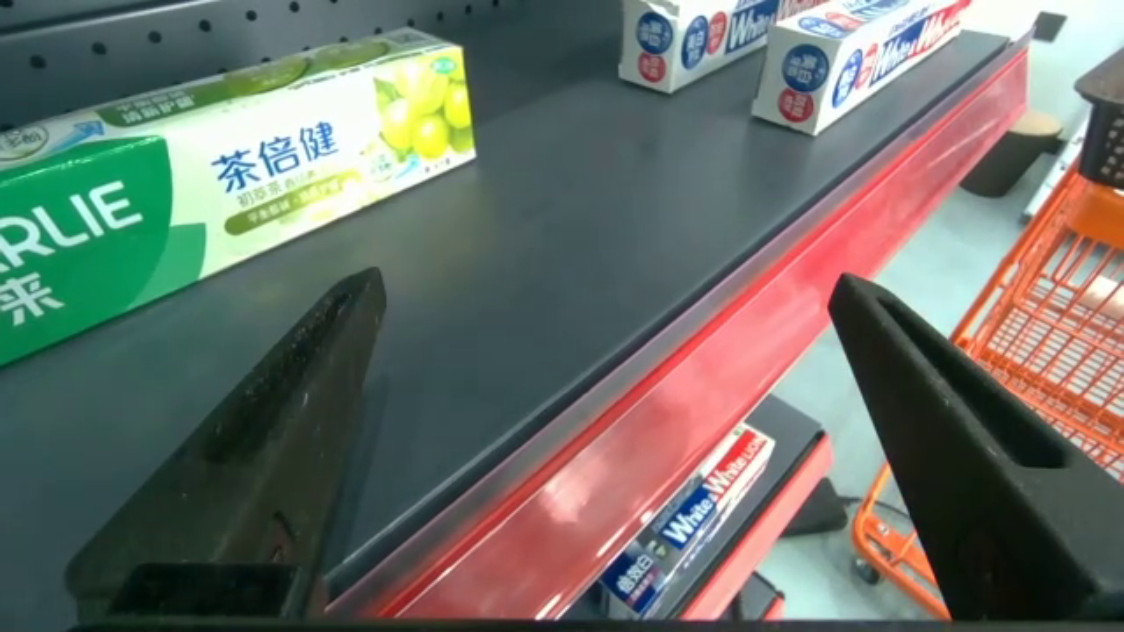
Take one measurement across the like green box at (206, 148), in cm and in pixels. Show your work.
Actual size ≈ 6.2 cm
Endpoints: (178, 85), (253, 255)
Size in the image = √((253 − 178)² + (255 − 85)²) = 186 px
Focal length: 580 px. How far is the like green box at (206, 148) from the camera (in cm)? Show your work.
Depth = focal length × actual size ÷ size in the image = 580 × 6.2 ÷ 186 = 19.3 cm
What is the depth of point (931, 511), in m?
0.094
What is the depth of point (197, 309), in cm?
19.3
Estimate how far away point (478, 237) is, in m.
0.225
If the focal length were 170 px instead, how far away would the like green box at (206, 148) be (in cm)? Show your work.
Depth = focal length × actual size ÷ size in the image = 170 × 6.2 ÷ 186 = 5.7 cm
